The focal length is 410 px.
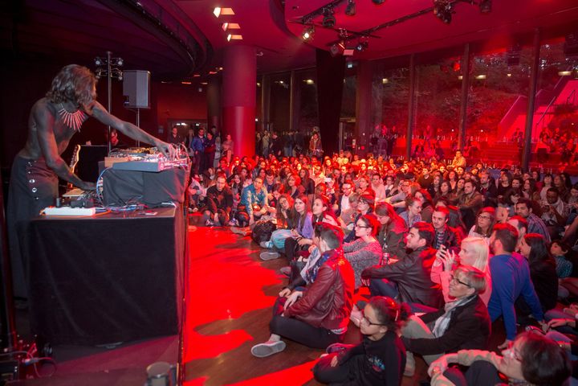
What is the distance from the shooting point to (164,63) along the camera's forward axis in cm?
1325

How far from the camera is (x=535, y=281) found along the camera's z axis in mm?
3908

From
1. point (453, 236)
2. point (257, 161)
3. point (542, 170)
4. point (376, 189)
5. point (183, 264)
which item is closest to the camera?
point (183, 264)

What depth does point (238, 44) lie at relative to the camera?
42.5 ft

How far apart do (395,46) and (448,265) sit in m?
10.8

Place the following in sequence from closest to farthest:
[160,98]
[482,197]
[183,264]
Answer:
[183,264] < [482,197] < [160,98]

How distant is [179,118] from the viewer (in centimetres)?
2325

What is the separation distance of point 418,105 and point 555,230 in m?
8.81

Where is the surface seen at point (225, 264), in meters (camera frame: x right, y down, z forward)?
(-0.87, 0.97, 5.55)

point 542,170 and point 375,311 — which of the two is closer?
point 375,311

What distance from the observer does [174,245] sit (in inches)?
94.9

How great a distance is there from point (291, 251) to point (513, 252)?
2712mm

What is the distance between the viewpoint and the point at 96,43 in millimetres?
9156

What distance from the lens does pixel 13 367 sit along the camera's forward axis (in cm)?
186

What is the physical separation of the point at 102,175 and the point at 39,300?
2.63 ft

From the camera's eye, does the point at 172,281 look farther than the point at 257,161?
No

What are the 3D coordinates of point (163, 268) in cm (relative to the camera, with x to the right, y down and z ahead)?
(-74, 44, 241)

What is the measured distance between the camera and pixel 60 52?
32.6 feet

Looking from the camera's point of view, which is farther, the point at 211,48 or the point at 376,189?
the point at 211,48

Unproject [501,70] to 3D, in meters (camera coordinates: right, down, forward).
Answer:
(6.05, -3.49, 11.60)

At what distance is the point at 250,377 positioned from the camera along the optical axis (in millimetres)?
2967

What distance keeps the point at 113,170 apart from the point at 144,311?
90 centimetres

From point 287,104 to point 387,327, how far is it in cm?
1829
